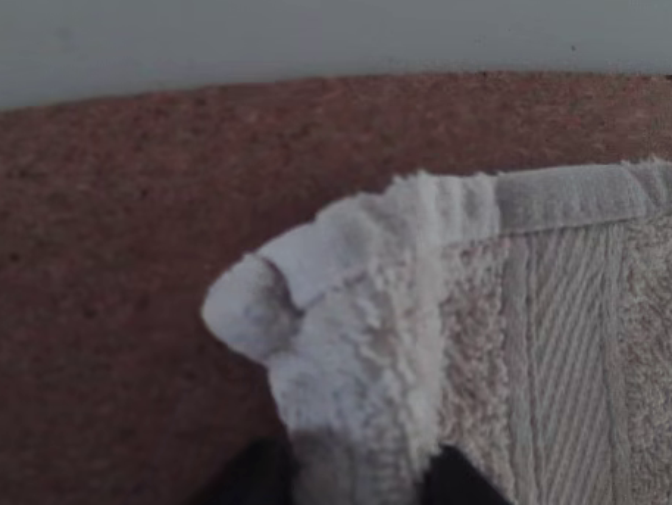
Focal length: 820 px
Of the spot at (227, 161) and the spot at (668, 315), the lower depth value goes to the spot at (227, 161).
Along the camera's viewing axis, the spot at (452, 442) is 11cm out.
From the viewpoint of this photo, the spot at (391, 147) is 12cm away.
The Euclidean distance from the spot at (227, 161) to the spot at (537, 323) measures 5cm.
